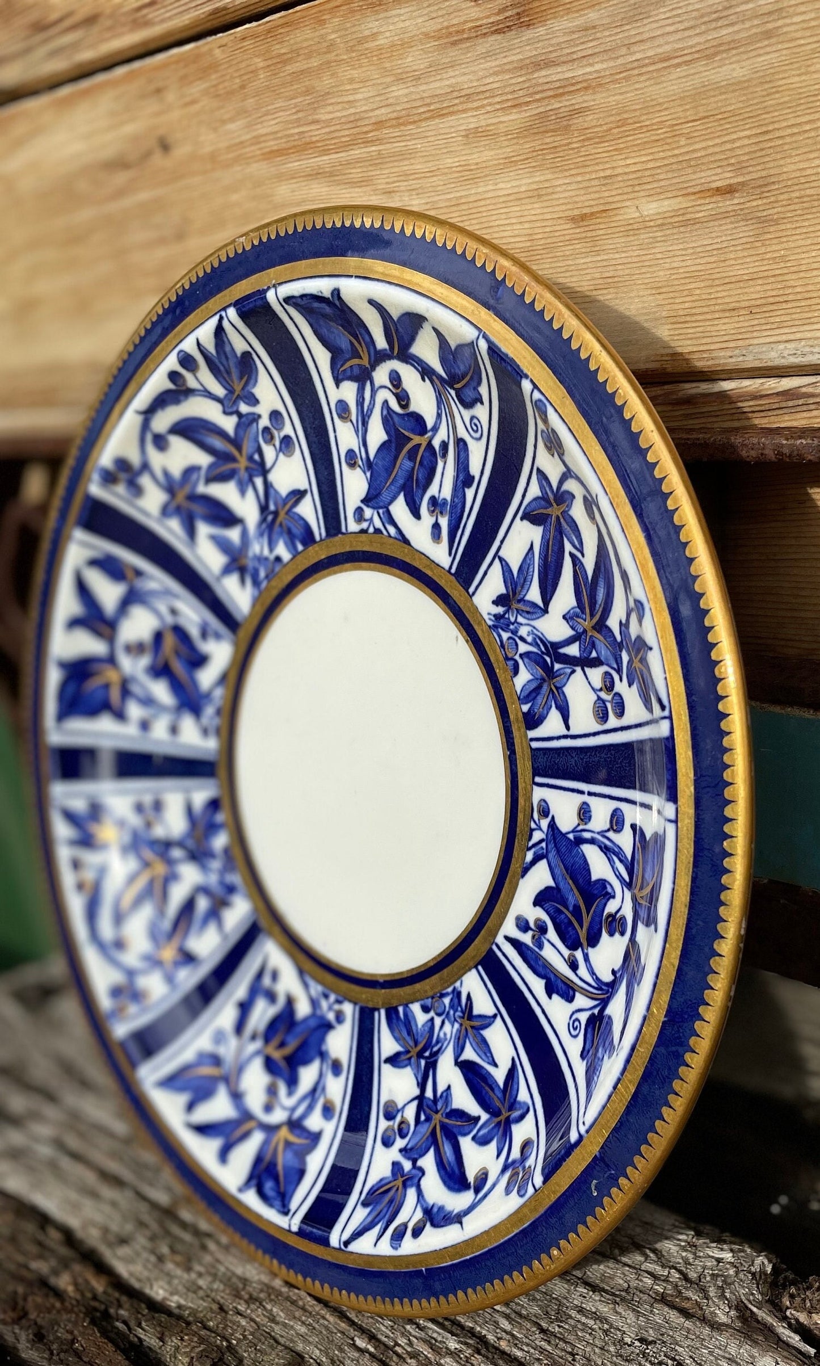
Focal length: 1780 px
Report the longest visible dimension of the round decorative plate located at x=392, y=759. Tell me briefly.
About 228mm, I think.
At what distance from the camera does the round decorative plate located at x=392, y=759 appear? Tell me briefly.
About 379mm from the camera.
